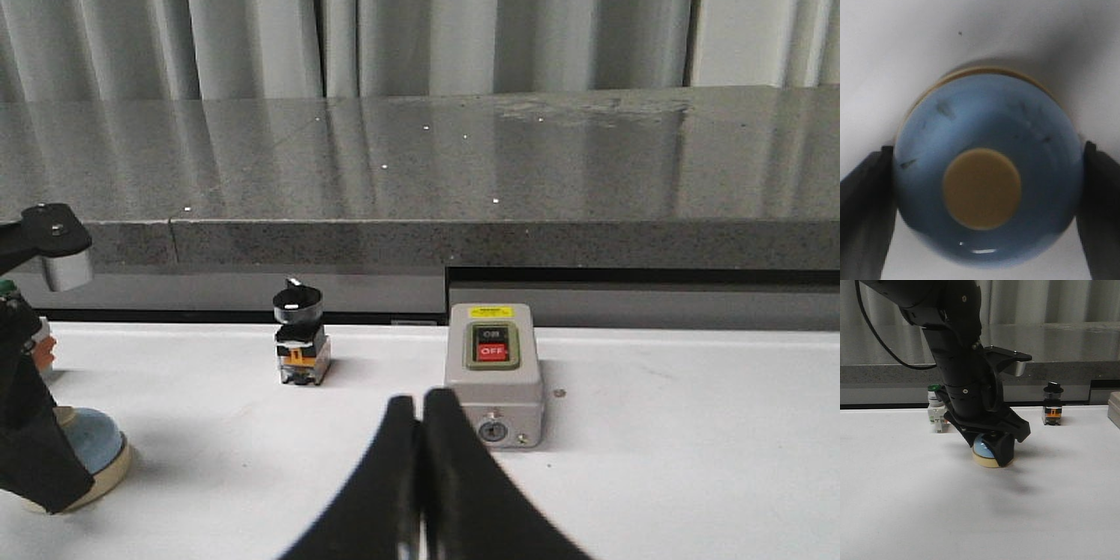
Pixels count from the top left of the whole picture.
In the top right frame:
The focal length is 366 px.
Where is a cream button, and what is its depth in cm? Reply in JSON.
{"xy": [980, 188], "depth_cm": 9.1}
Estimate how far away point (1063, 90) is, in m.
0.132
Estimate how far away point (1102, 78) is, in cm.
13.2
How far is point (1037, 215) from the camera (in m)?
0.095
